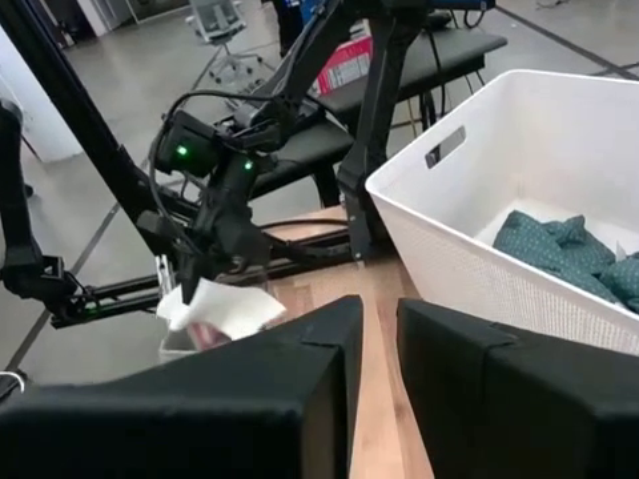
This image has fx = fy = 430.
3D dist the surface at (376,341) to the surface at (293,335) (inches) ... 22.1
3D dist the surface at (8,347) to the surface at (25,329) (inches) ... 4.7
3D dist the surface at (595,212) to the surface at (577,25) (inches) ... 155.6
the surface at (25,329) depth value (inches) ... 93.0
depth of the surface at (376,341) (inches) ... 23.9
